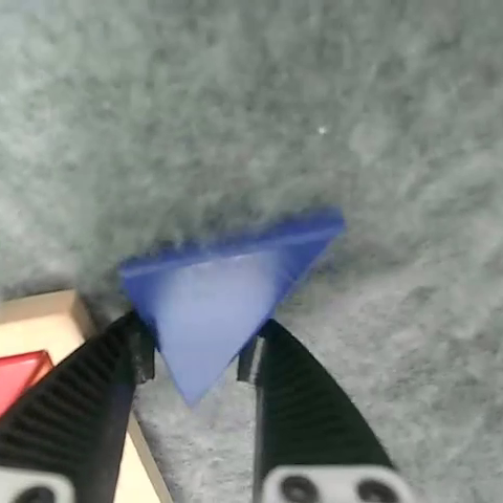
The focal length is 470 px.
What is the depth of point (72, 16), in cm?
7.9
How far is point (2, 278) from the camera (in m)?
0.109
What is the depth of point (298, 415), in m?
0.091
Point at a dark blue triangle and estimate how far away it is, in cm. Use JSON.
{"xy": [218, 288], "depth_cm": 10.3}
